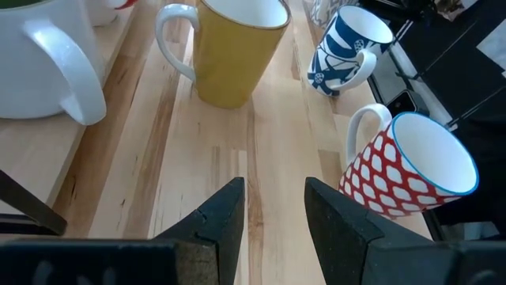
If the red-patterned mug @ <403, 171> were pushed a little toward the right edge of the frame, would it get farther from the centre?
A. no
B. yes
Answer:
B
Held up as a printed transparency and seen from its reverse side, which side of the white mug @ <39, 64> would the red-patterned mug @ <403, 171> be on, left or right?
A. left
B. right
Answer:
A
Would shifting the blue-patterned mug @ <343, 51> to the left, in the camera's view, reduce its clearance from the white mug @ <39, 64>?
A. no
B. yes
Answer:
B
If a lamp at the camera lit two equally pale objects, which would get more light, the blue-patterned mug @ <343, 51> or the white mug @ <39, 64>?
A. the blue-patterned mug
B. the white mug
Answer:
B
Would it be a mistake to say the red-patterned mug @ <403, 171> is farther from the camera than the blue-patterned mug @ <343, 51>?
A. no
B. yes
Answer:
B
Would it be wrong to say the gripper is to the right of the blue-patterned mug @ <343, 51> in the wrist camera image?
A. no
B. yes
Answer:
B
